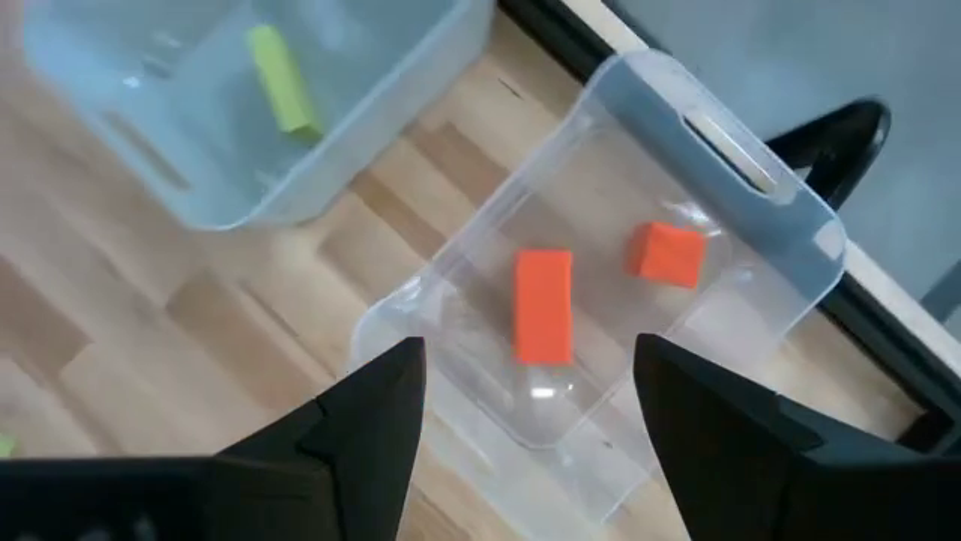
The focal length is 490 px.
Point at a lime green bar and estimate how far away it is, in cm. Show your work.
Position in the image: (281, 80)
Endpoints: (266, 92), (301, 77)
Size in the image = sqrt((301 - 266)**2 + (92 - 77)**2) = 38 px
True size ~ 2.0 cm
Distance from the camera = focal length * true size / size in the image = 490 * 2.0 / 38 = 25.8 cm
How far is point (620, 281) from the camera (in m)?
0.294
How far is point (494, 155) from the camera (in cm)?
29.5
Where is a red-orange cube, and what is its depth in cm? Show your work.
Position in the image: (665, 247)
Endpoints: (658, 281), (672, 226)
Size in the image = sqrt((672 - 658)**2 + (281 - 226)**2) = 57 px
True size ~ 3.0 cm
Distance from the camera = focal length * true size / size in the image = 490 * 3.0 / 57 = 25.8 cm
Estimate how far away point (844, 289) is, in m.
0.283
